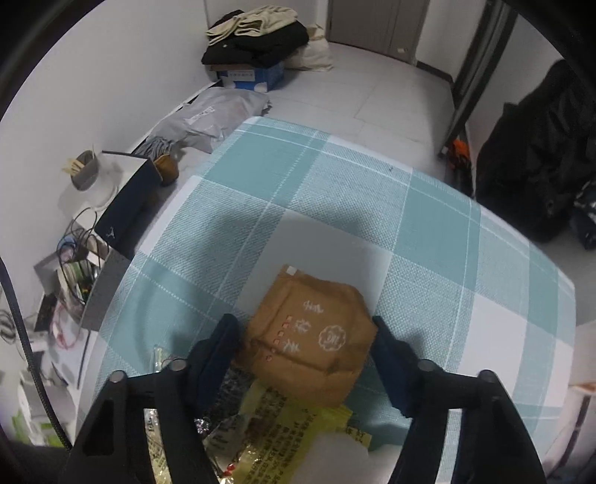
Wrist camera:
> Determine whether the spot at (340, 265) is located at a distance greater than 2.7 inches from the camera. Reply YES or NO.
YES
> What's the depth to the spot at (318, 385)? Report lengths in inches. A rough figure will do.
3 inches
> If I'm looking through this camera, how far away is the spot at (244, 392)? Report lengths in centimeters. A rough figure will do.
10 centimeters
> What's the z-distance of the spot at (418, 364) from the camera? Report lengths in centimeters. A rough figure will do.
7 centimeters
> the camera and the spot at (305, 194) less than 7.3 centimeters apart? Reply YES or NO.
NO
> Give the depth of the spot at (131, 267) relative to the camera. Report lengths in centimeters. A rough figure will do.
12 centimeters
